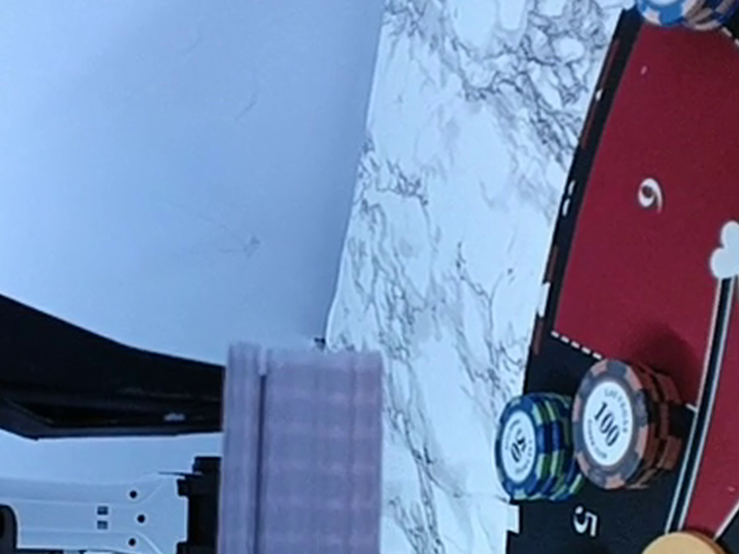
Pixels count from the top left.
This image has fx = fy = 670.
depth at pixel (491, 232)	0.332 m
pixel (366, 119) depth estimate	0.574 m
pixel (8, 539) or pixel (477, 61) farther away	pixel (477, 61)
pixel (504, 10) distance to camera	0.327 m
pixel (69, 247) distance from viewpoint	0.623 m
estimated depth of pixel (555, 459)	0.227 m
